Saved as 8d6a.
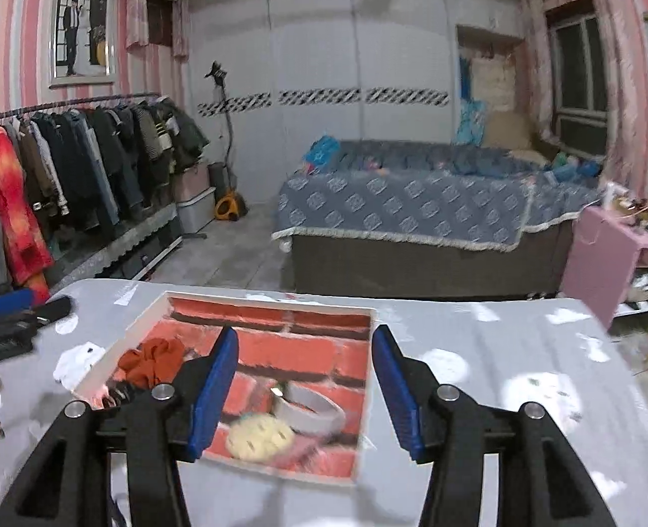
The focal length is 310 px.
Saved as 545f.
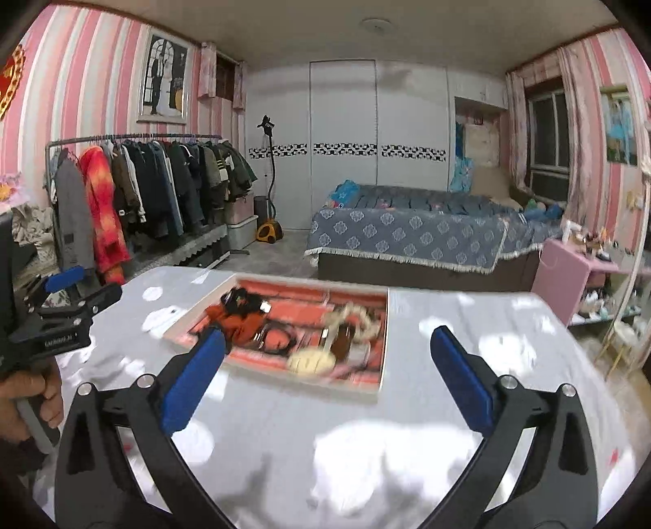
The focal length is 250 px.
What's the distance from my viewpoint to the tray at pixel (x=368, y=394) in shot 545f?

about 0.25 m

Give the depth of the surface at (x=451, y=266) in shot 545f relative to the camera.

about 1.46 m

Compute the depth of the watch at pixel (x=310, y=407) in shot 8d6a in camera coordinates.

about 0.26 m

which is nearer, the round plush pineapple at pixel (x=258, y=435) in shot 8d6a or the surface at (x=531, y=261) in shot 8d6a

the round plush pineapple at pixel (x=258, y=435) in shot 8d6a

